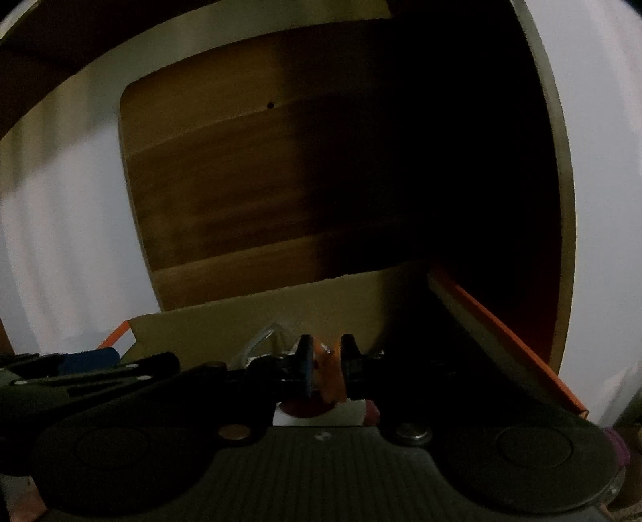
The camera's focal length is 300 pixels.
* **box position in the image:** [248, 321]
